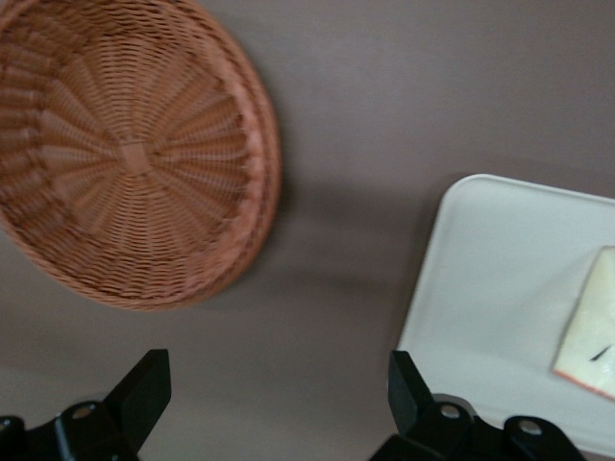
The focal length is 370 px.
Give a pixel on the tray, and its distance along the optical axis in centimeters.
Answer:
(500, 279), 37.0 centimeters

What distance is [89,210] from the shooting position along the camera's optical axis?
0.39 m

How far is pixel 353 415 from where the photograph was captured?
0.44m

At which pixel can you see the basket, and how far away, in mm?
(135, 154), 367 mm

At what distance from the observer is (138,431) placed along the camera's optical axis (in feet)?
0.40

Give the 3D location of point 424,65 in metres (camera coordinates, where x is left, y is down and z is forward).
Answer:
(-0.100, -0.149, 0.325)

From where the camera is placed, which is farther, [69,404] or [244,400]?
[69,404]

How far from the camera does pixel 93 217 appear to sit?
391 millimetres

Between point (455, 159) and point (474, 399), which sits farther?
point (474, 399)

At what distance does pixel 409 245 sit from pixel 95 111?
0.33 m

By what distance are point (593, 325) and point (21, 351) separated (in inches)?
25.98

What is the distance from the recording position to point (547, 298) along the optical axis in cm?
37.1

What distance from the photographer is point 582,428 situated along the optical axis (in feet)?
1.34

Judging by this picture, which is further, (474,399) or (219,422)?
(219,422)

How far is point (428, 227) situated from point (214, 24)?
25.6 cm

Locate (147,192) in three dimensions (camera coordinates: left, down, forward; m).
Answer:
(0.165, -0.044, 0.376)

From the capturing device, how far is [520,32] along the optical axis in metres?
0.31

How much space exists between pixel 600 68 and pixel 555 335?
253 millimetres

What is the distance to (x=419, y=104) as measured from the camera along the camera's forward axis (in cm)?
33.4
